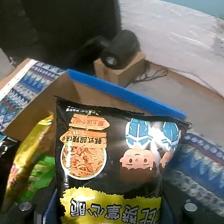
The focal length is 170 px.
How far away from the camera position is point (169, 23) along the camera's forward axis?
28.27 inches

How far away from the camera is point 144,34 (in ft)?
2.808

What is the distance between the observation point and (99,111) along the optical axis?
104 mm

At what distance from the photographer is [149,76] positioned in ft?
3.112

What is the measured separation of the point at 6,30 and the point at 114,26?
1.774 ft

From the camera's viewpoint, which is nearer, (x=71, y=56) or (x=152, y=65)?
(x=71, y=56)

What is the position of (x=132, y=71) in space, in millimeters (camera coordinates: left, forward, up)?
(-107, 896, 210)

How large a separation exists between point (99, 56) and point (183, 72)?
45.1cm

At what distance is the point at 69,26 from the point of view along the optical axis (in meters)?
0.656

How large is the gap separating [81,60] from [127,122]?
2.563 ft

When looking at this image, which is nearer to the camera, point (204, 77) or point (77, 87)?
point (77, 87)

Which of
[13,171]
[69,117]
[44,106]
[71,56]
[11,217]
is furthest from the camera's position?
[71,56]

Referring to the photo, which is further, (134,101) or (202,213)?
(134,101)

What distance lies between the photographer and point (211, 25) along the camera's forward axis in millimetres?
585

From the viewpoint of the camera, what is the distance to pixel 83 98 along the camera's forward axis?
35.1 centimetres

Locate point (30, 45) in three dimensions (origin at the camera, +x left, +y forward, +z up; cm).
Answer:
(32.0, 61.4, 27.2)

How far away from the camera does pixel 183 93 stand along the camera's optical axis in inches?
33.72

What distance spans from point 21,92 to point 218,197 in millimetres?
537

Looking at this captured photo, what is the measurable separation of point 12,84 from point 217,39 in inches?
31.65

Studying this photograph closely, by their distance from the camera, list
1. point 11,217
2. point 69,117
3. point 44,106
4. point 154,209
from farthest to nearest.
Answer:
1. point 44,106
2. point 69,117
3. point 154,209
4. point 11,217

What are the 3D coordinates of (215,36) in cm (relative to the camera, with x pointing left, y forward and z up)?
(-44.2, 60.8, 33.4)

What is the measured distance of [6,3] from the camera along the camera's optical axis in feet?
1.469
